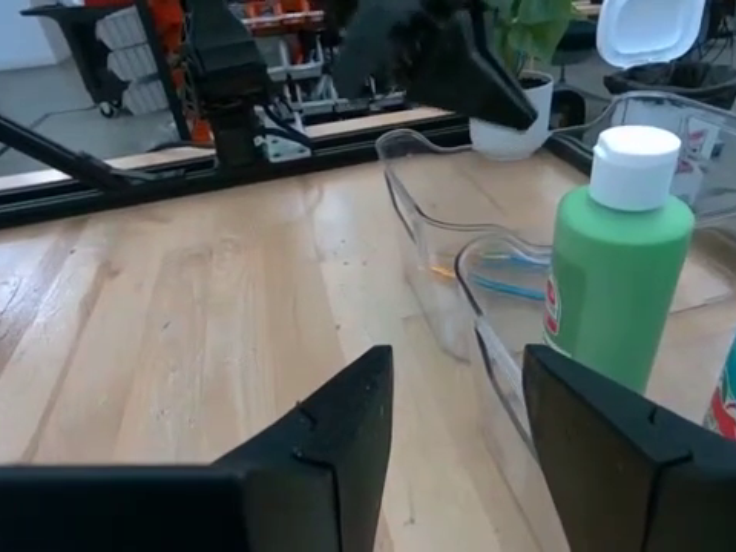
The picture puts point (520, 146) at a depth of 22.2 in.
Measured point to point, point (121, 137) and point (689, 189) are 128.5 in apart.
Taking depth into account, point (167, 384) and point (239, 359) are 1.9 in apart.
